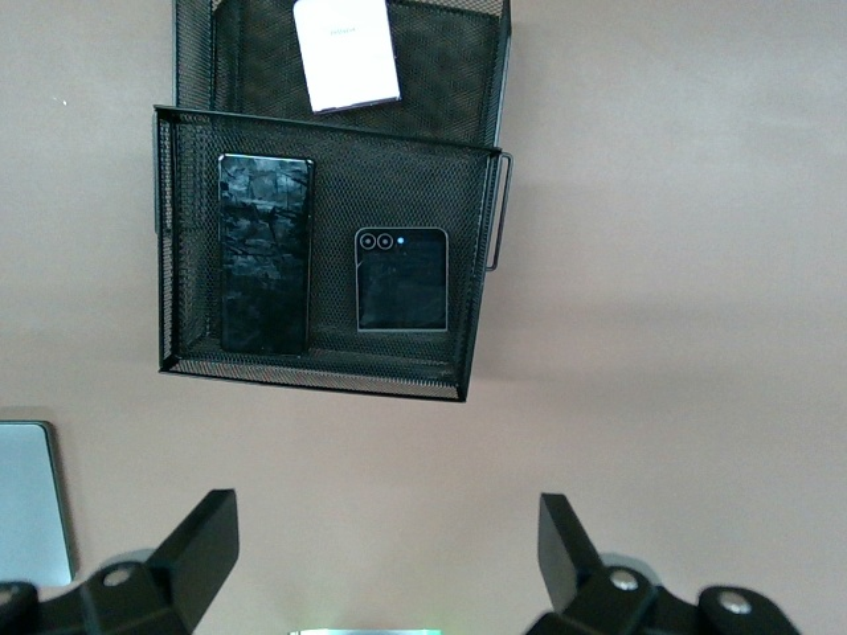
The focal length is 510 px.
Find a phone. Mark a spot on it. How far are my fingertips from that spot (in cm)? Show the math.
Where the fingertips would meet: pixel (393, 505), depth ≈ 16.4 cm
Phone: pixel (266, 191), depth ≈ 38.3 cm
Ahead = object depth - fingertip depth = 38.3 - 16.4 = 21.9 cm
Right of the fingertips ≈ -10.9 cm
Down from the fingertips ≈ -15.6 cm
Distance = √(ahead² + right² + down²) = √(21.9² + (-10.9)² + (-15.6)²) = 29.0 cm
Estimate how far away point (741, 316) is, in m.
0.562
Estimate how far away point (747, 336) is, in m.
0.567
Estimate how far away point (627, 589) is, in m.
0.101
